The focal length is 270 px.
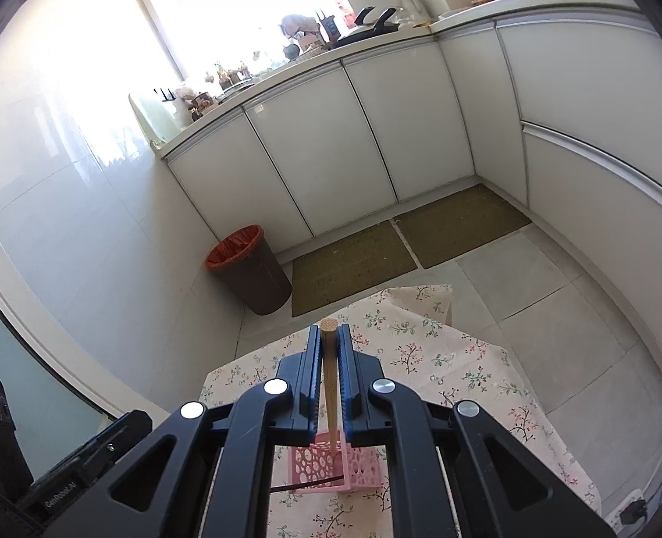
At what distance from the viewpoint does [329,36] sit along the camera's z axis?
106.5 centimetres

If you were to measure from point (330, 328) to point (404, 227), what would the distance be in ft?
3.590

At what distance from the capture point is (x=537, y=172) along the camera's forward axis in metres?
0.618

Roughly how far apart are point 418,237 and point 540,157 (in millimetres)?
585

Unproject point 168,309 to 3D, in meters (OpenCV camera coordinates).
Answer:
(-0.509, 0.128, 0.730)

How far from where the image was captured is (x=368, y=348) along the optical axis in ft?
1.475

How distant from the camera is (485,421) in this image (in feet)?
0.186

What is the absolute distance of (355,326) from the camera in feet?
1.618

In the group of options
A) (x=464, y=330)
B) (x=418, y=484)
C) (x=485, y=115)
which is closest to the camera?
(x=418, y=484)

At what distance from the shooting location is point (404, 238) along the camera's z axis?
1.078m

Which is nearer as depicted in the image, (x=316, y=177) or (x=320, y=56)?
(x=320, y=56)

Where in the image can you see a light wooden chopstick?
[329,373]

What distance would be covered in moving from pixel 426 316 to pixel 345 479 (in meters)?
0.388

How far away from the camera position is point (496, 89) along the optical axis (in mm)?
595

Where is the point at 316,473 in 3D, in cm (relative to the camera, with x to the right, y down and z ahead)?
(-1.8, 25.2, 26.4)

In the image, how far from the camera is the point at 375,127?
3.076 feet

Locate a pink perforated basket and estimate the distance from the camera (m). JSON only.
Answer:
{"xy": [363, 472], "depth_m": 0.238}

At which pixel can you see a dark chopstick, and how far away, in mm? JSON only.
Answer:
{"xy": [308, 485], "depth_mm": 224}

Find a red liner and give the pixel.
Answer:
(236, 248)

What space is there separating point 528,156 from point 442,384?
74.7 cm
